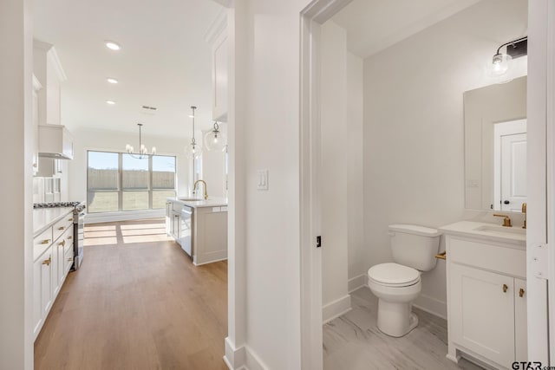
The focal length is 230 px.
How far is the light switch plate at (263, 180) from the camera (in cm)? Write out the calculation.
Edges: (262, 169), (262, 190)
Physical size ~ 12.5 cm
Size in pixels = 190 - 169 = 21 px
Distance = focal length * physical size / size in pixels = 230 * 12.5 / 21 = 136.9 cm
